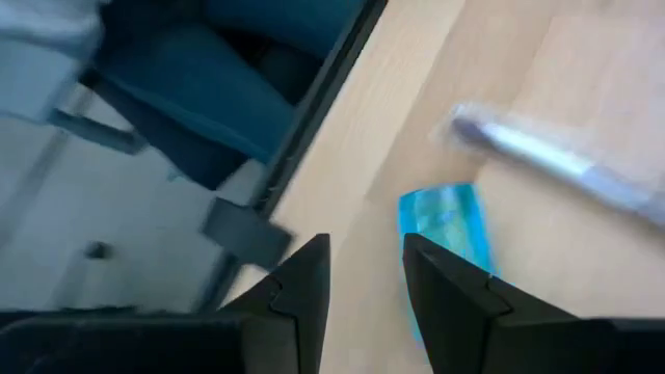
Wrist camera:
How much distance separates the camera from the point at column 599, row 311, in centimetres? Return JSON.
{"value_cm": 14.3}
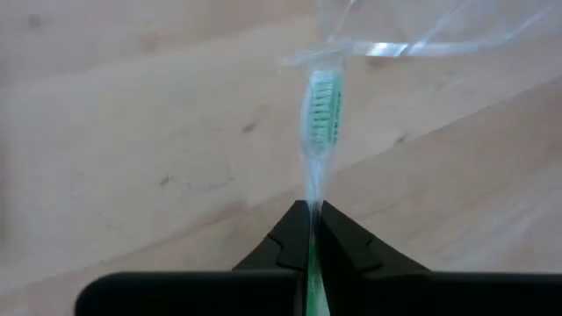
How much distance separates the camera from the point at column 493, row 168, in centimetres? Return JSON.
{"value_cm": 16.4}
